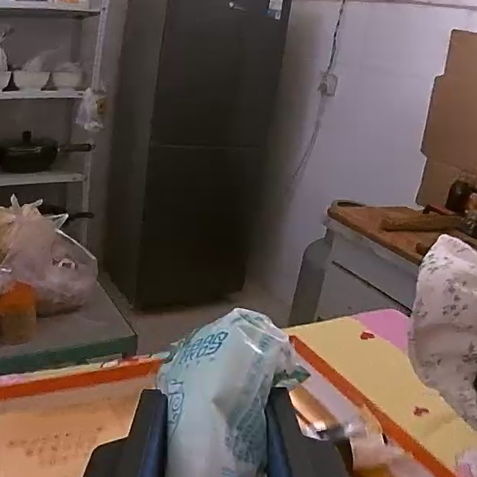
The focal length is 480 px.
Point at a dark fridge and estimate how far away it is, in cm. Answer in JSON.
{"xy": [199, 127], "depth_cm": 183.6}
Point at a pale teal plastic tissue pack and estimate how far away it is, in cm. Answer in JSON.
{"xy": [223, 437], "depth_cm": 10.0}
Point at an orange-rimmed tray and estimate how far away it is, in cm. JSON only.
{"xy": [68, 386], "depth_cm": 35.7}
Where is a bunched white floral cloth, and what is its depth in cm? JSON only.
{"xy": [462, 321], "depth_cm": 15.4}
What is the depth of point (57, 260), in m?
1.002
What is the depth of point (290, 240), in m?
2.239
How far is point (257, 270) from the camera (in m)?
2.459
